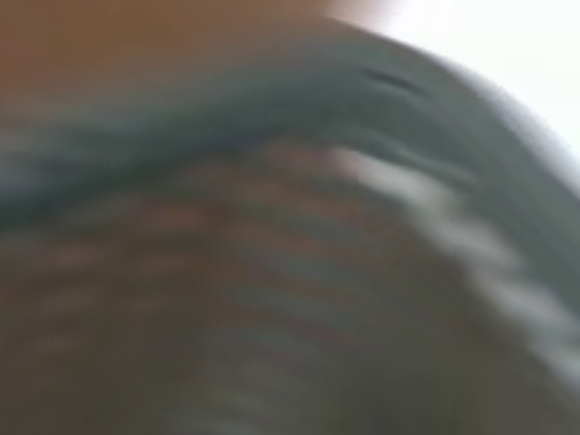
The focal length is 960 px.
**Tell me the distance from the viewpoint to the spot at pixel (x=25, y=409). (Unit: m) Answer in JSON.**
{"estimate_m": 0.39}

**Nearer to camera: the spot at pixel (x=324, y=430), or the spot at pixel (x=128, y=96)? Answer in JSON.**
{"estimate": "spot at pixel (x=128, y=96)"}

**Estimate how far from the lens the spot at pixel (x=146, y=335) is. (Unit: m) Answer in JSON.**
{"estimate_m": 0.41}

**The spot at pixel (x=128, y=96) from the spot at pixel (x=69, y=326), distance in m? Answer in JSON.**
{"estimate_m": 0.09}

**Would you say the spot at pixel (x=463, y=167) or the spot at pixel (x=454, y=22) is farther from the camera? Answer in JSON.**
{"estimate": "spot at pixel (x=454, y=22)"}

